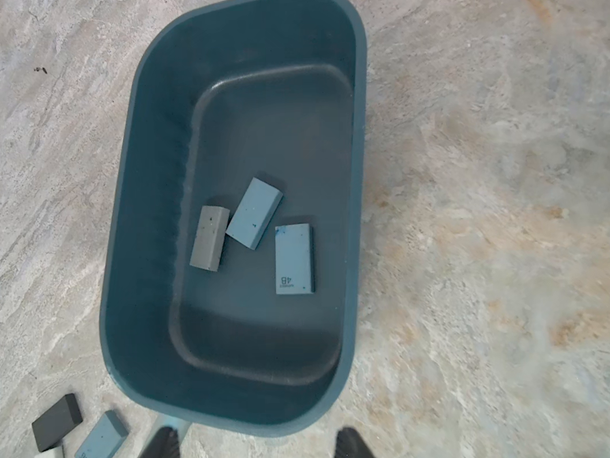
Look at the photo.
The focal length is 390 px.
<question>Which is nearer in depth, the surface at (232, 275) or the surface at (94, 26)?</question>
<answer>The surface at (232, 275)</answer>
<question>How much distance separates the camera from the surface at (200, 276)?</question>
<answer>29.2 cm</answer>
<question>closest to cam between the surface at (31, 245) and the surface at (136, 233)?</question>
<answer>The surface at (136, 233)</answer>
<question>what is distance of the surface at (341, 39) to the camera</question>
<answer>25.4 cm</answer>
<question>The surface at (547, 113) is less than 60 cm from camera, true? (Y/N)</question>
<answer>Y</answer>
<question>If you measured straight from the surface at (341, 39) to the surface at (136, 233) with a ruler, what would you get?</question>
<answer>18.4 cm</answer>
